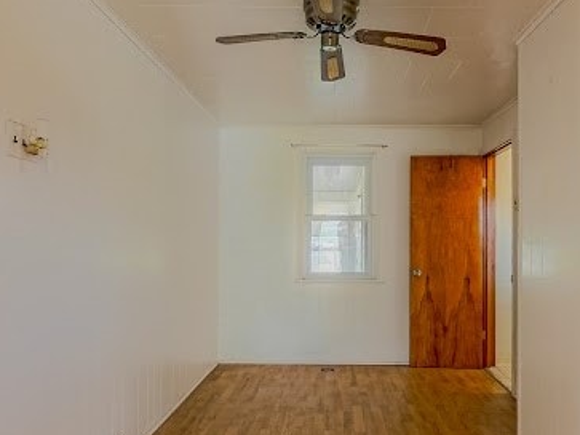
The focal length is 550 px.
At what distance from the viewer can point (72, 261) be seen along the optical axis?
265 cm

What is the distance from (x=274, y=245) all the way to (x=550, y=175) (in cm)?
353

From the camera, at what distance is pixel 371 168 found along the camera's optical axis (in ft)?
18.8

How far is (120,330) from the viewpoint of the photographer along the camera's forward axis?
10.5ft

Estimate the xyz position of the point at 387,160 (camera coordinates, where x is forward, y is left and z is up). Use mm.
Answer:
(5694, -1023, 589)

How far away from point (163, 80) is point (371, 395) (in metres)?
2.89

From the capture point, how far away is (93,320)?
286 cm

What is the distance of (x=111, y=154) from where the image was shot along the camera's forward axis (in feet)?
10.2

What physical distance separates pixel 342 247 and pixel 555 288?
333 centimetres

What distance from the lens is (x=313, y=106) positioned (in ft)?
16.3

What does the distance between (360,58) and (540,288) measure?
183 cm

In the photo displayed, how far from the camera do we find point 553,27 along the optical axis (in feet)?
8.55

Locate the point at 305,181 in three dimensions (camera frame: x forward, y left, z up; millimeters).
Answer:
(5815, -184, 370)

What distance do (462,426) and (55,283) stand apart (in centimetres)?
269

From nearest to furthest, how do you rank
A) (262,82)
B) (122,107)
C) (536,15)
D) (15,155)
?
(15,155) → (536,15) → (122,107) → (262,82)

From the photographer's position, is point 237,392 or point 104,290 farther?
point 237,392

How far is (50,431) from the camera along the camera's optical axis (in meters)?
2.41

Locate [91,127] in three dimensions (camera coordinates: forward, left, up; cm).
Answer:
(289, 95, 44)

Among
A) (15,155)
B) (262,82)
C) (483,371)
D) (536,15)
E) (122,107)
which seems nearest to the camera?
(15,155)

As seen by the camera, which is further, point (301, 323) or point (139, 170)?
point (301, 323)

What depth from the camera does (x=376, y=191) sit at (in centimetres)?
570

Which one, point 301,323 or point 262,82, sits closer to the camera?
point 262,82

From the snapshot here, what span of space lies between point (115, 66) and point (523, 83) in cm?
226
